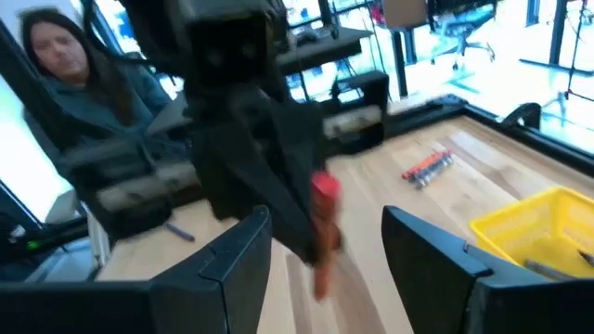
The scene depth at pixel <399, 56> is 2.435 meters.
The scene depth at pixel <254, 36> is 0.159 meters.
The scene depth at pixel <575, 135> is 1.792 meters.
The scene depth at pixel <533, 125> is 0.506 meters.
The scene depth at pixel <291, 313> is 0.337 meters.
